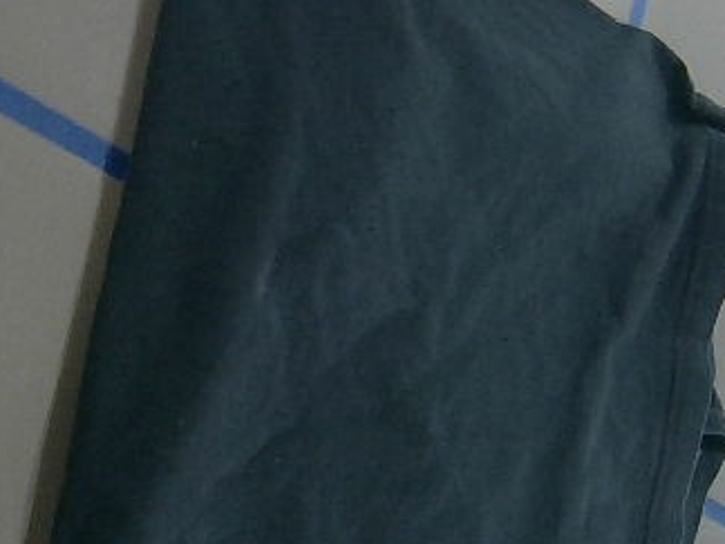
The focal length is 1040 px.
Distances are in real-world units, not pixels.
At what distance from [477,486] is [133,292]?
0.179 meters

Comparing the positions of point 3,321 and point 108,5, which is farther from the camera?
point 108,5

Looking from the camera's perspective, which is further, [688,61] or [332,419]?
[688,61]

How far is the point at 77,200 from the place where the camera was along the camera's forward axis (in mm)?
331

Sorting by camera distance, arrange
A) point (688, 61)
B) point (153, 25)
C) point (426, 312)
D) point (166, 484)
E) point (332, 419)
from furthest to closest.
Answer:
point (688, 61), point (426, 312), point (332, 419), point (153, 25), point (166, 484)

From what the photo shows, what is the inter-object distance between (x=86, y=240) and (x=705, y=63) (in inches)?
15.54

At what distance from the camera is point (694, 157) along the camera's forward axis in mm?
542

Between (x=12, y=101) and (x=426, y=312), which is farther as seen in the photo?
(x=426, y=312)

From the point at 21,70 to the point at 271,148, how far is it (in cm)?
9.0

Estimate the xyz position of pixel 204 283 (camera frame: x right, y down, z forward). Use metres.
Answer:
(-0.053, 0.004, 0.348)

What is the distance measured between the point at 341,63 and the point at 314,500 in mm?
162

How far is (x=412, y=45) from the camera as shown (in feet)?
1.377

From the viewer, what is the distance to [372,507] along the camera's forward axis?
396 mm

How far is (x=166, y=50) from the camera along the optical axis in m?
0.351

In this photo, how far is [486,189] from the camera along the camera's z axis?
0.445 m

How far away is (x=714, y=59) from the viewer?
0.597 m

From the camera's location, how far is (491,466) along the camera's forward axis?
1.447 feet

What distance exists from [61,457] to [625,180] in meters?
0.307

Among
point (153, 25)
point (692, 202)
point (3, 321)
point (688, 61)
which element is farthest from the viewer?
point (688, 61)

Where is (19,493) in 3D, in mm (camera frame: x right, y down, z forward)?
(-104, 67, 309)

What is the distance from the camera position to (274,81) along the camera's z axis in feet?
1.223

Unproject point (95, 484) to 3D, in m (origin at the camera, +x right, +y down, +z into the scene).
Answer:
(-0.084, 0.067, 0.321)

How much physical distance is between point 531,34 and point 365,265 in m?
0.152
